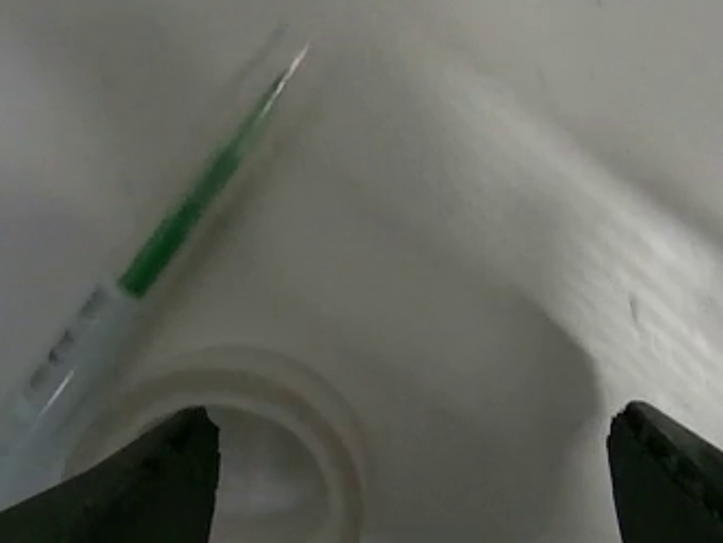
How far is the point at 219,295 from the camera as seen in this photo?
15.7 centimetres

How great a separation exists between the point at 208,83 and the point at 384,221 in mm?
39

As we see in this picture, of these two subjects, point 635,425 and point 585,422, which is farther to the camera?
point 585,422

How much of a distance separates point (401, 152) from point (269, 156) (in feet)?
0.08

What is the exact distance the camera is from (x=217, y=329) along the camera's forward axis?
0.518ft

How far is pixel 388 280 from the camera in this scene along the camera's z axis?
6.13 inches

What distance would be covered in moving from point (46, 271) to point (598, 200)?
0.331 feet

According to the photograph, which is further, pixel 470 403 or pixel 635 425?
pixel 470 403

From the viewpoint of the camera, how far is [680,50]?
0.15 m

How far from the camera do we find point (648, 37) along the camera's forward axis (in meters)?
0.15

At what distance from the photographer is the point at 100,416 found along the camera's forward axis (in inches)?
6.33

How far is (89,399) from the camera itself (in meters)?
0.16

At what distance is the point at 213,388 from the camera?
15.9cm

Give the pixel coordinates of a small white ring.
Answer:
(286, 489)

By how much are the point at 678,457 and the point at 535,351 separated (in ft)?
0.16

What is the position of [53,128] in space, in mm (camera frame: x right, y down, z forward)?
(-54, -25, 154)

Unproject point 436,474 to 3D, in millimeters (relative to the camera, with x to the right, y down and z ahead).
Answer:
(14, 39, 160)

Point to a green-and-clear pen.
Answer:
(163, 245)
